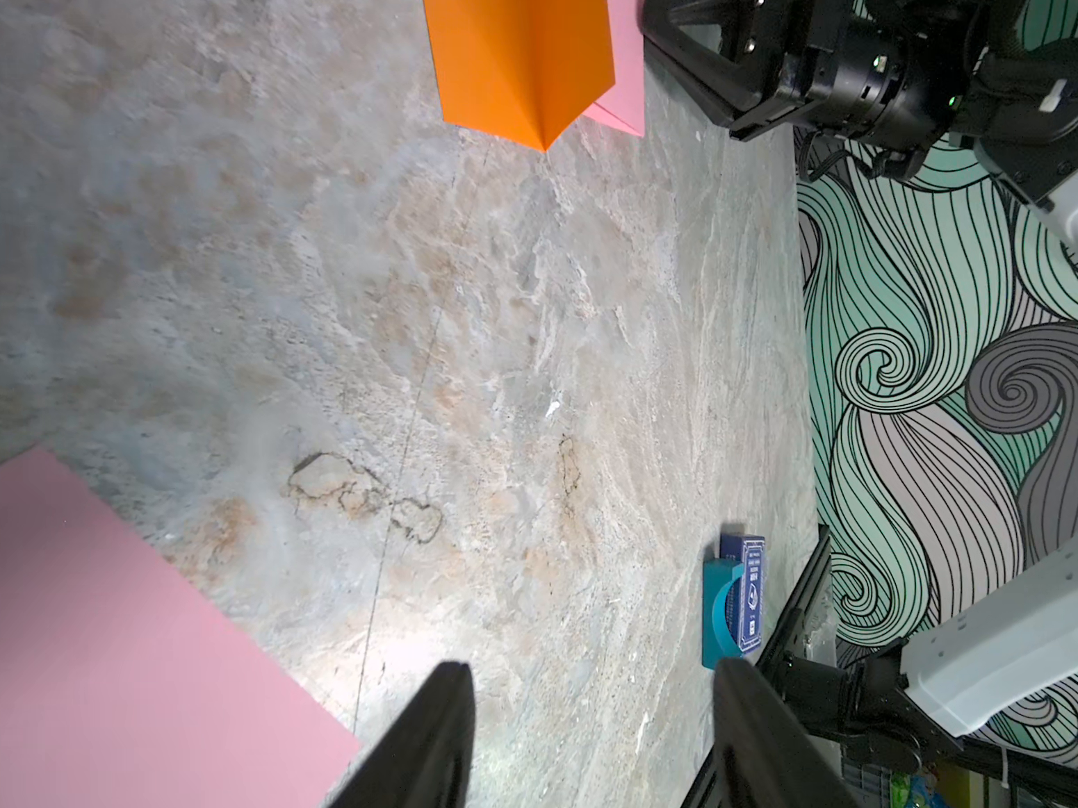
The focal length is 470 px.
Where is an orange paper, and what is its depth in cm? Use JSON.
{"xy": [525, 67], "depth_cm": 22.0}
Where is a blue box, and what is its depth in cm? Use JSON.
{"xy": [742, 547], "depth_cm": 38.9}
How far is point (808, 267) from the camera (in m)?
0.689
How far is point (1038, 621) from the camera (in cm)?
33.5
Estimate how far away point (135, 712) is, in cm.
11.7
